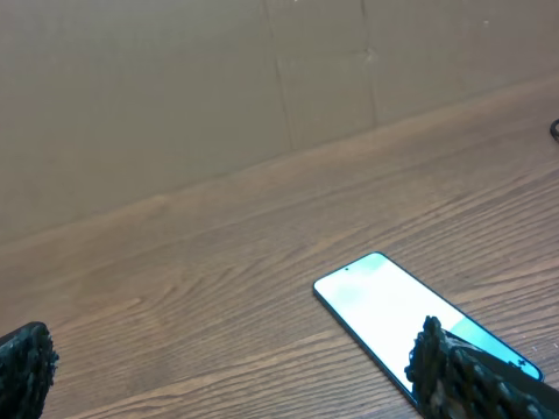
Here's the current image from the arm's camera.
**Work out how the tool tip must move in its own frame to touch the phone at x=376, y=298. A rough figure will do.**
In the end effector's own frame, reaching the phone at x=376, y=298 takes a move of 11 cm to the right, 13 cm down and 18 cm forward.

